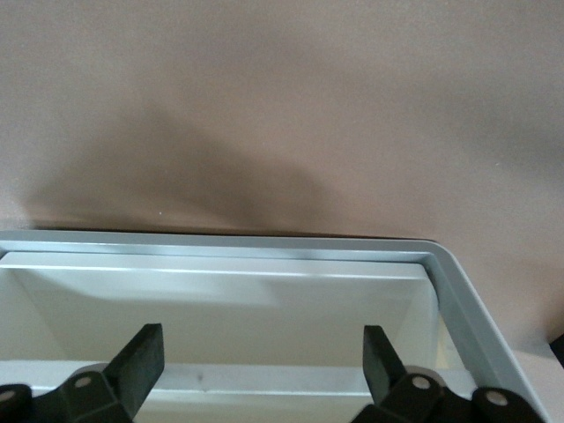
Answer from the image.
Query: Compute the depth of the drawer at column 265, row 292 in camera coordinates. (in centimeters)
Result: Estimated at 20.3 centimetres.
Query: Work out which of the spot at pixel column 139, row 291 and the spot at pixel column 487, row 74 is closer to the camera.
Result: Should be the spot at pixel column 487, row 74.
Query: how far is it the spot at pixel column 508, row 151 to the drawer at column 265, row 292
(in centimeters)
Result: My estimate is 15.1 centimetres.
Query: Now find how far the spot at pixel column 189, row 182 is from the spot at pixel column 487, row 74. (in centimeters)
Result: Roughly 15.7 centimetres in a straight line.
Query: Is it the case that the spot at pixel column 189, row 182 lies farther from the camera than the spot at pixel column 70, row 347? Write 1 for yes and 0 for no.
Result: 0
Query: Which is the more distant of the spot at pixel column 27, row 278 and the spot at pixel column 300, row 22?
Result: Looks like the spot at pixel column 27, row 278.
